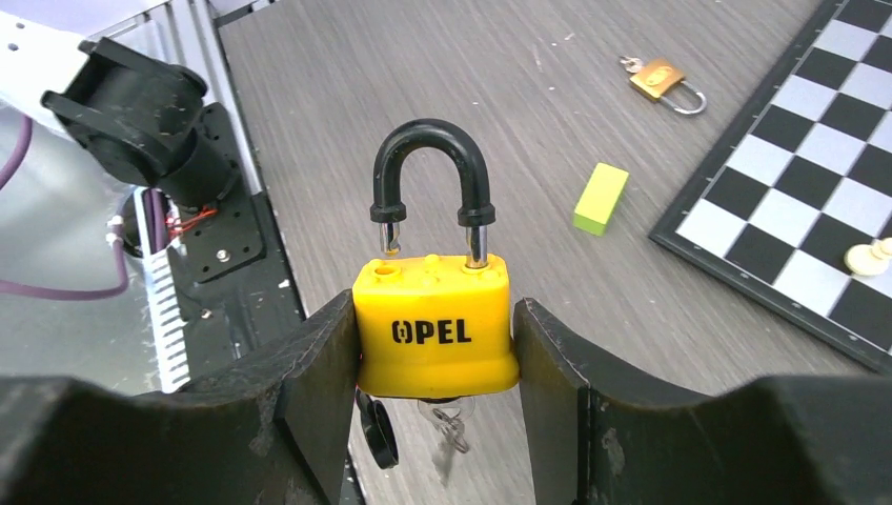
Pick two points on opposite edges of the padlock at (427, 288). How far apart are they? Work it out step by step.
True size ≈ 7.8 cm
Edge pixels: (409, 122), (440, 398)
Apparent size = √((440 − 409)² + (398 − 122)²) = 278 px
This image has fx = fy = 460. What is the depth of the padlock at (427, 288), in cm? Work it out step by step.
Distance = focal length × true size ÷ apparent size = 460 × 7.8 ÷ 278 = 12.9 cm
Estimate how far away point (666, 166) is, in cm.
37.9
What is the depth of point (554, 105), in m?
0.421
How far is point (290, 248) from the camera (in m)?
0.407
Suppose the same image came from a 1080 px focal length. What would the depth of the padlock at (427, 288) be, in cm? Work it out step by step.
Distance = focal length × true size ÷ apparent size = 1080 × 7.8 ÷ 278 = 30.3 cm
